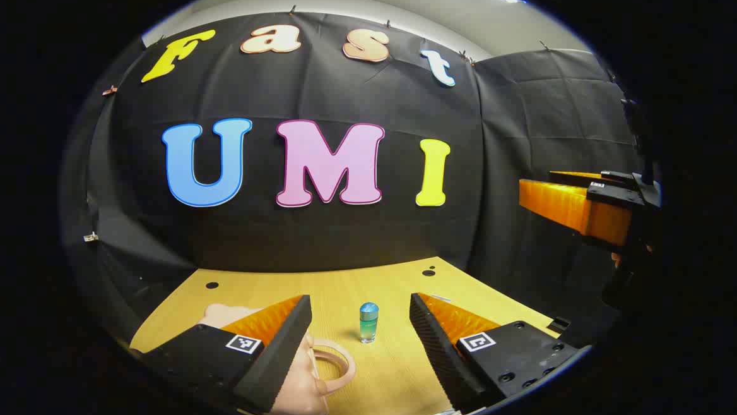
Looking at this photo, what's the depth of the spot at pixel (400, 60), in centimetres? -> about 65.6 cm
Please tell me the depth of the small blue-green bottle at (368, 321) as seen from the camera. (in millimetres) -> about 345 mm
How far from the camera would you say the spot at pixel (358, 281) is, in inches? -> about 26.9 in
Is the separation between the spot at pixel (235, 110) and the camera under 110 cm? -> yep
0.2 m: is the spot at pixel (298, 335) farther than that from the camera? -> nope
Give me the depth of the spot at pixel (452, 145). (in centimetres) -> about 80.2 cm
